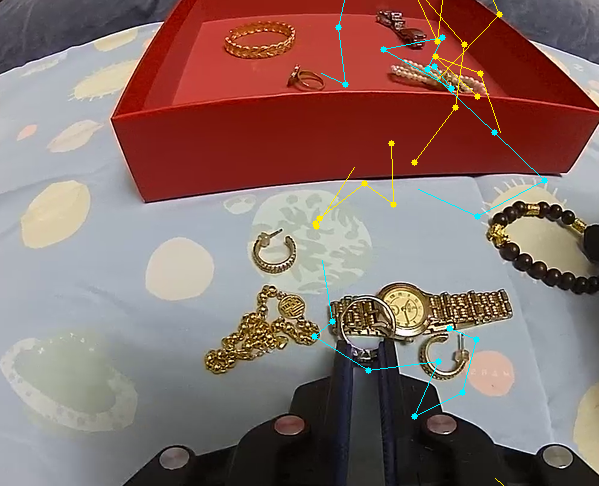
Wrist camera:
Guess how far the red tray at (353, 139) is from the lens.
6.1 inches
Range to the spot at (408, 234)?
6.3 inches
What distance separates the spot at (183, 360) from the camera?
5.0 inches
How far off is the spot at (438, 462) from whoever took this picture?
2.4 inches
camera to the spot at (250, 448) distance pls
2.6 inches
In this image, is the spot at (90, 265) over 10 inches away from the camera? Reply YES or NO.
NO
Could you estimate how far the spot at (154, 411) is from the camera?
4.5 inches
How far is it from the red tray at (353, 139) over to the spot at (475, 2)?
8.8 inches
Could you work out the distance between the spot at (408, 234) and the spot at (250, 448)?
4.7 inches
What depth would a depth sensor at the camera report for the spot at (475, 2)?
9.8 inches
